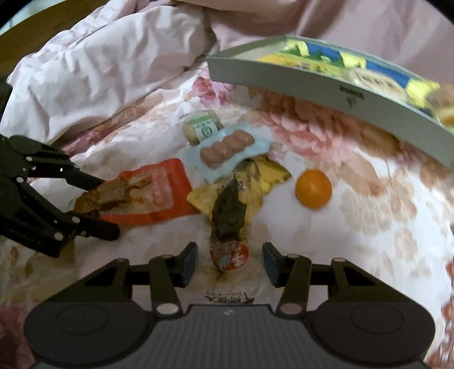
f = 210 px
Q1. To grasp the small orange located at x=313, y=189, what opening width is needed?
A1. 3.5 cm wide.

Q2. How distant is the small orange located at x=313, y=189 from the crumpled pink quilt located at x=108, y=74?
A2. 33.1 cm

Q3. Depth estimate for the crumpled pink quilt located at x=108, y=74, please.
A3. Roughly 24.9 cm from the viewpoint.

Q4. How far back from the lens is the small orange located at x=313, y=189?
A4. I'd estimate 16.9 cm.

